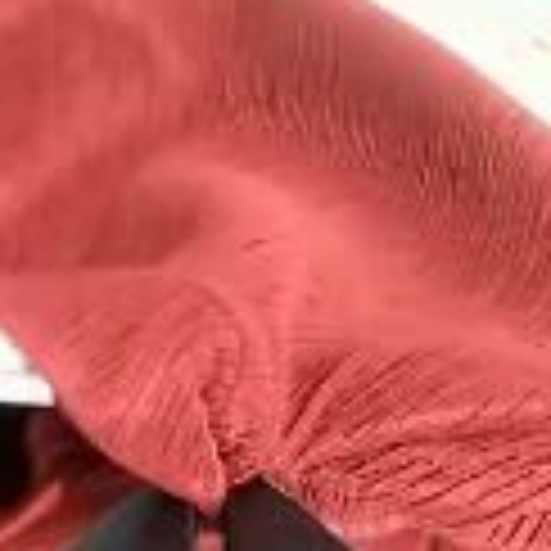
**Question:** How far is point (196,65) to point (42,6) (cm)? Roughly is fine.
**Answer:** Estimated: 6 cm.

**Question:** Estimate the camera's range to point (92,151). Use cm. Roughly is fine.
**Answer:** Roughly 39 cm.

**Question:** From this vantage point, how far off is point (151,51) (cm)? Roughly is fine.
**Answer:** I'd estimate 39 cm.

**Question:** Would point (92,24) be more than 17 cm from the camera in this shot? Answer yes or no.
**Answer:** Yes

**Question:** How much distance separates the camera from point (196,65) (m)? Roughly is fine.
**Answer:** 0.39 m.

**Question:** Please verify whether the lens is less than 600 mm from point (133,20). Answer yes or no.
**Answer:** Yes

